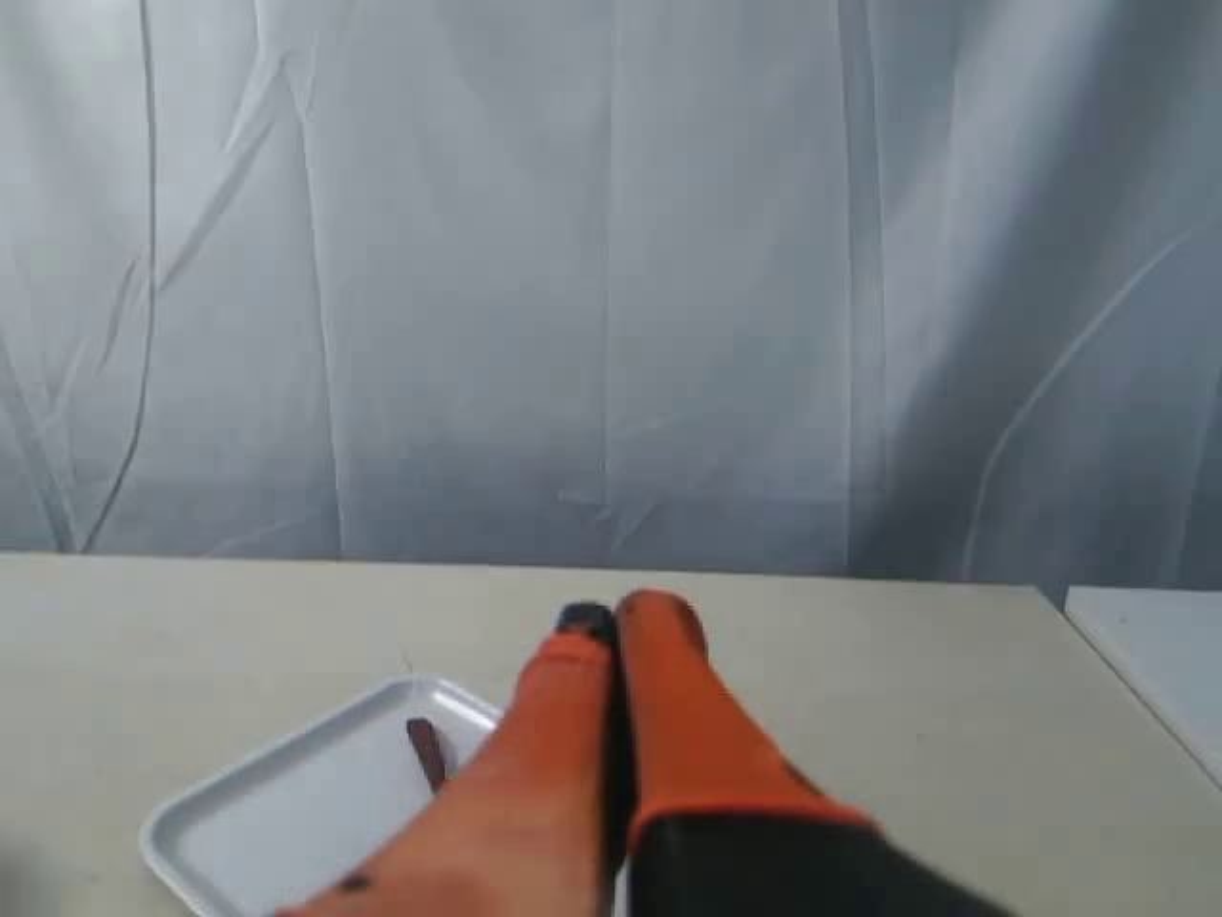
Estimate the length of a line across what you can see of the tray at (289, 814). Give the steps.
Real span ≈ 19.3 cm
Edges: (169, 886), (498, 708)
Span in the image = √((498 - 169)² + (886 - 708)²) = 374 px
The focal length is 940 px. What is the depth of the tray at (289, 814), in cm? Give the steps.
Depth = focal length · real span / span in the image = 940 · 19.3 / 374 = 48.5 cm
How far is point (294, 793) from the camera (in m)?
0.511
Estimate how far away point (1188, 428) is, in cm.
83.4
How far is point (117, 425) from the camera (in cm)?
86.5
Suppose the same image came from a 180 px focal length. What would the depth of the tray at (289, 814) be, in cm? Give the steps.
Depth = focal length · real span / span in the image = 180 · 19.3 / 374 = 9.3 cm
